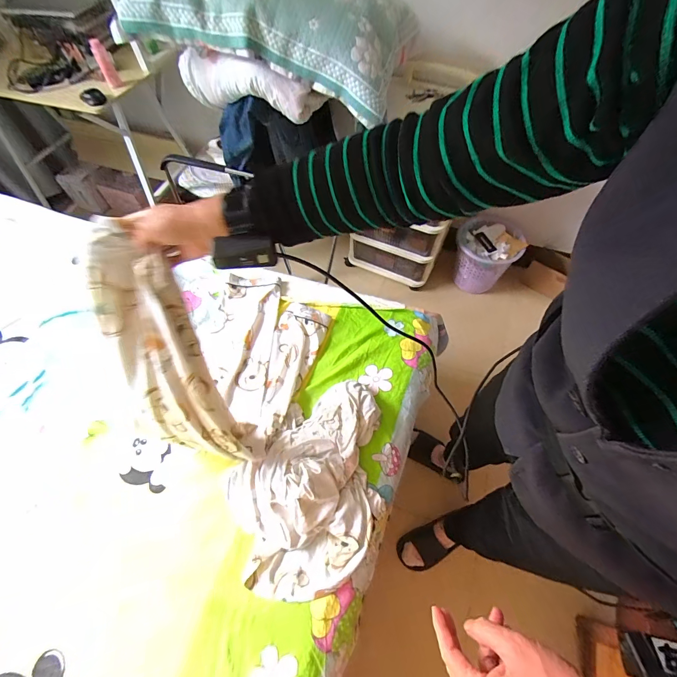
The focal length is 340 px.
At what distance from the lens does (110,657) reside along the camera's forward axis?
63.1 cm

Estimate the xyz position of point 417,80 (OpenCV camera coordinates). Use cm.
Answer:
(27.2, -88.3, 116.8)

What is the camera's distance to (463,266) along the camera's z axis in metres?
1.54

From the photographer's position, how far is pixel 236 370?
2.941 ft

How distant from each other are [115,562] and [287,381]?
51.3cm

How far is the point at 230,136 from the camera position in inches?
42.45

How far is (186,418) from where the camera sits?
582 mm

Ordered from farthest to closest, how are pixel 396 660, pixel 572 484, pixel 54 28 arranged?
pixel 54 28
pixel 396 660
pixel 572 484

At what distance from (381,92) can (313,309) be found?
0.58m

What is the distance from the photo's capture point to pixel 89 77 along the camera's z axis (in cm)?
125.6

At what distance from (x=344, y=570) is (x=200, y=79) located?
132.7 cm

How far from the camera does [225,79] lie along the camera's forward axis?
0.99 metres

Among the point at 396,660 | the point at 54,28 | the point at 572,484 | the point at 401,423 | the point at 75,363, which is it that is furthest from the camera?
the point at 54,28

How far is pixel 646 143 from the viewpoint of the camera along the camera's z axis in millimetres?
184

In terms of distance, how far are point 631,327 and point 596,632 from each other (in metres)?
1.33

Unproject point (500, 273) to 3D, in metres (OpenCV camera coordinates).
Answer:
(0.730, -0.293, 1.537)

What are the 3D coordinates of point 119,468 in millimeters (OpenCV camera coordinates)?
(-512, 303, 796)

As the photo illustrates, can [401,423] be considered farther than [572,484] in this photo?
Yes

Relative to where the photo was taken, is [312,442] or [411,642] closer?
[312,442]

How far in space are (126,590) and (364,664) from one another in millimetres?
862

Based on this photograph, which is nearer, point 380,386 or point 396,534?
point 380,386

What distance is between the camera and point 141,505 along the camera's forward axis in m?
0.75

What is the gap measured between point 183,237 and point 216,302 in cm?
62.1
